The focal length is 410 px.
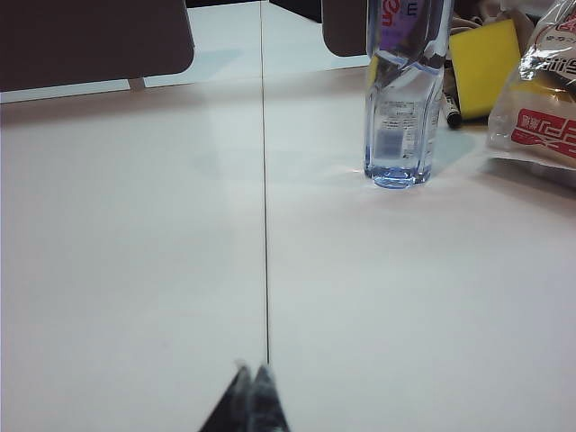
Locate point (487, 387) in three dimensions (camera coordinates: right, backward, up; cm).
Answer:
(10.3, -21.8, -9.1)

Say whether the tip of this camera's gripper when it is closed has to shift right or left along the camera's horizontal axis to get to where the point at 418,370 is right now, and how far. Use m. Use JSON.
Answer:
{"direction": "right", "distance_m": 0.079}

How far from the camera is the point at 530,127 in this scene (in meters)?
0.346

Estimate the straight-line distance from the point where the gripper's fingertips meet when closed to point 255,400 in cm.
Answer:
13.9

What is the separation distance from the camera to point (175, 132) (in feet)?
1.691

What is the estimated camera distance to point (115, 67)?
613mm

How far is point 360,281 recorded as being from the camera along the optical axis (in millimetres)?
287

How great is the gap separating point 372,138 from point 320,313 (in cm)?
17.6

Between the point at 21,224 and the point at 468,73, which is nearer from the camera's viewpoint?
the point at 21,224

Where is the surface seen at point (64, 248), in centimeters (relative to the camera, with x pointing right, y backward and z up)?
(-19.0, -34.2, -2.8)

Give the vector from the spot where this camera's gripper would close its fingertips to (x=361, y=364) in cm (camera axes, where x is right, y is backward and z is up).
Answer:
(4.8, -13.8, -4.9)

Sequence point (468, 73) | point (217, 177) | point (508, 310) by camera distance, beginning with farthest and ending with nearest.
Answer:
point (468, 73), point (217, 177), point (508, 310)

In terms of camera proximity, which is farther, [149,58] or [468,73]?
[149,58]

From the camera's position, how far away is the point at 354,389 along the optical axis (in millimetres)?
223

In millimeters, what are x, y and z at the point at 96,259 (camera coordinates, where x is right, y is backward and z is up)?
(-156, -328, -36)

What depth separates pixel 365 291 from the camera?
27.9 cm

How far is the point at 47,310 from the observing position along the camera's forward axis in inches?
11.29

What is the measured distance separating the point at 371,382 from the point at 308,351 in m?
0.040

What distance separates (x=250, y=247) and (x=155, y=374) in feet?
0.387

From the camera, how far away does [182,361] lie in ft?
0.803

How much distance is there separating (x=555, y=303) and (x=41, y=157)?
0.529m

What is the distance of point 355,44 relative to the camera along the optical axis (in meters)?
0.628

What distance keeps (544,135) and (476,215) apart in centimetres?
8.6

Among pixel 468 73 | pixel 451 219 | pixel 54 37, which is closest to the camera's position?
pixel 451 219

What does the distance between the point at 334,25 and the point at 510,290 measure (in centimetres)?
48.6

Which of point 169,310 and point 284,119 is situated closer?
point 169,310

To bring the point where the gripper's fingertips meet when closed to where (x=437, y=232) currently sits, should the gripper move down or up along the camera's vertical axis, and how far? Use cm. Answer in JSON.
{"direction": "up", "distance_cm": 2.3}
